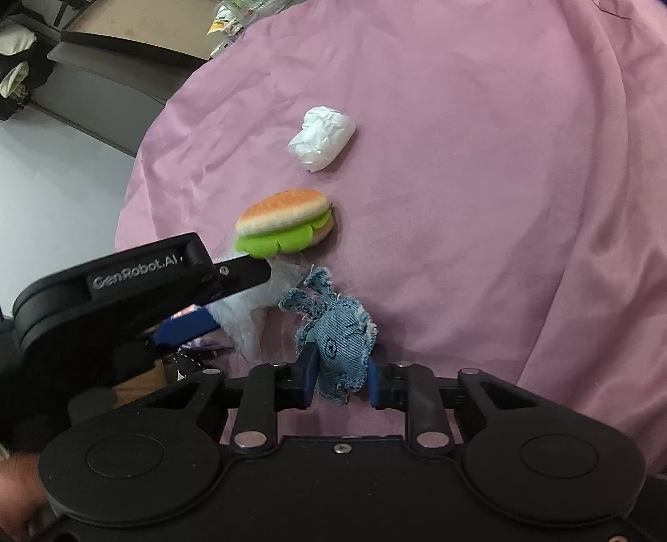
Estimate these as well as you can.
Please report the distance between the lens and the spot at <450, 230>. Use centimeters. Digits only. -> 14.7
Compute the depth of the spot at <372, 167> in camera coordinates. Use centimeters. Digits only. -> 18.2
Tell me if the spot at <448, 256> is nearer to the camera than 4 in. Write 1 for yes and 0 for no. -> 0
